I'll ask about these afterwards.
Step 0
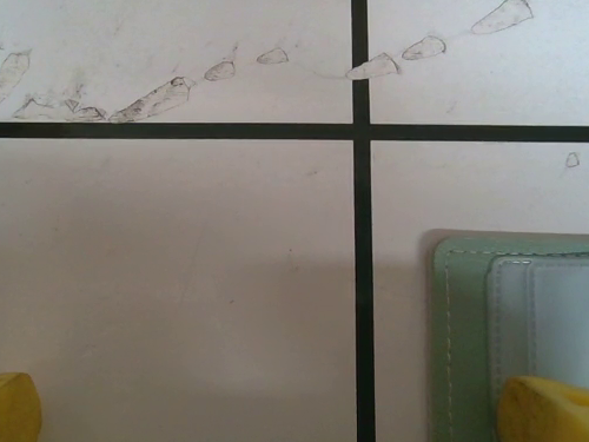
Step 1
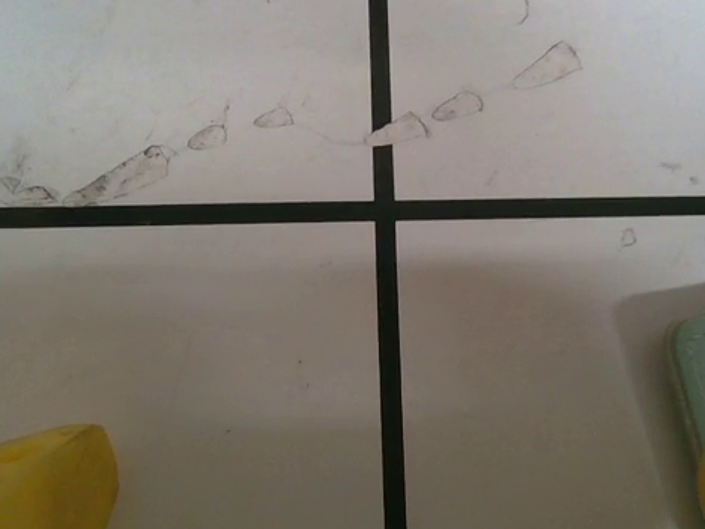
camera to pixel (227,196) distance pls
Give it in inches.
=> 4.5 inches
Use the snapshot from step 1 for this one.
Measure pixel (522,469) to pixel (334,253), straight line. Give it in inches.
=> 2.1 inches
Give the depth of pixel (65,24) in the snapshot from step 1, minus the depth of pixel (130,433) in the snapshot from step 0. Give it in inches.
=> 0.8 inches
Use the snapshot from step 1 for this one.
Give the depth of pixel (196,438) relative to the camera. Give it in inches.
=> 4.2 inches
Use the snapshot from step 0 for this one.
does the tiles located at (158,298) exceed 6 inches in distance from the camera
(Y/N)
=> N
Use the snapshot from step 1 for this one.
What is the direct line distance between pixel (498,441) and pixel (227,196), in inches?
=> 2.7 inches
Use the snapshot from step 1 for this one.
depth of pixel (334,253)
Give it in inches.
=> 4.4 inches
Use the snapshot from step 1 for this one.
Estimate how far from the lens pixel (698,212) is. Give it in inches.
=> 4.5 inches
